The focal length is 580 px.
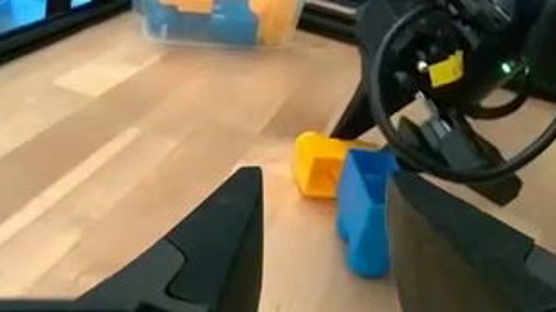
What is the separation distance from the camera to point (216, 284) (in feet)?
0.214

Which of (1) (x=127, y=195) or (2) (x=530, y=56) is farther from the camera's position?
(1) (x=127, y=195)

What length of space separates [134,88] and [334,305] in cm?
28.9

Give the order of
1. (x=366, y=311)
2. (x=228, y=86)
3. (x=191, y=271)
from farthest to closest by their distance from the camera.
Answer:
(x=228, y=86), (x=366, y=311), (x=191, y=271)

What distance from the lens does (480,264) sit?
71 millimetres

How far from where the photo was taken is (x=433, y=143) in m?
0.360

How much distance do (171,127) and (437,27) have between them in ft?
0.775

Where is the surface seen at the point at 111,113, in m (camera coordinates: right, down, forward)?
(-0.141, -0.037, 0.482)

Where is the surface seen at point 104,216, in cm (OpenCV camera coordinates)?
(-11.1, 3.8, 36.9)

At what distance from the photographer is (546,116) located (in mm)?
670

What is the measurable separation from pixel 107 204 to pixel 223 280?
13.06 inches

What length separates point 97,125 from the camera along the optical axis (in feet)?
1.510

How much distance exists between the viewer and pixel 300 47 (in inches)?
27.84

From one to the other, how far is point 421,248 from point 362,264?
288mm

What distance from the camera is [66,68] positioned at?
0.533m

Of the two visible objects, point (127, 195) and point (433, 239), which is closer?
point (433, 239)

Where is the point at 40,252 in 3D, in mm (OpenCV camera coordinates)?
(-136, 54, 330)

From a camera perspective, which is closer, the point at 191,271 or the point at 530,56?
the point at 191,271

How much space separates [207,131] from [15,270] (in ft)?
0.688

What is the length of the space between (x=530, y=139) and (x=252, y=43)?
31.7 centimetres

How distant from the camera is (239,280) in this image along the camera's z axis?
0.076 m

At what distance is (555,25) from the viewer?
285 millimetres

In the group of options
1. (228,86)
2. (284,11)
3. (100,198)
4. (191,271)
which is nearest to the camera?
(191,271)
